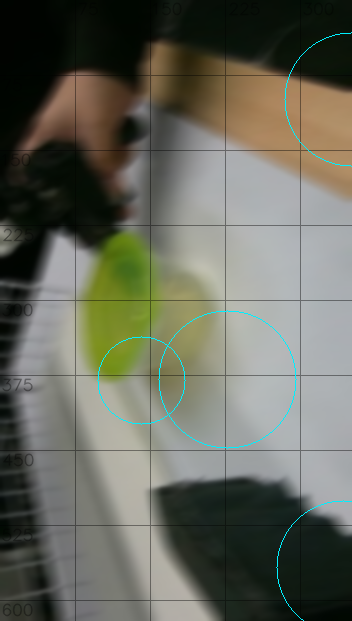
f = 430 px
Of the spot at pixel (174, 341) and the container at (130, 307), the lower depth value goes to the spot at pixel (174, 341).
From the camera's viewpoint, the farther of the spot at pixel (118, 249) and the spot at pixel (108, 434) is the spot at pixel (108, 434).
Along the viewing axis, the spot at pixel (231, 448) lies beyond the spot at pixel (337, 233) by 4 cm.
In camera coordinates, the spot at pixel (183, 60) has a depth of 43 cm.
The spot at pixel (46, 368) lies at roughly 56 cm from the camera.
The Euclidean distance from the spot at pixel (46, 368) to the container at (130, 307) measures 25 cm.
